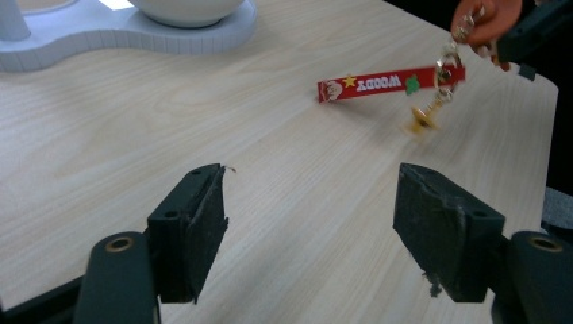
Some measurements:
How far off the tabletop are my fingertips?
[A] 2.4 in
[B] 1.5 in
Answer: A
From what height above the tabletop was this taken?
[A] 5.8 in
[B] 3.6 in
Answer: A
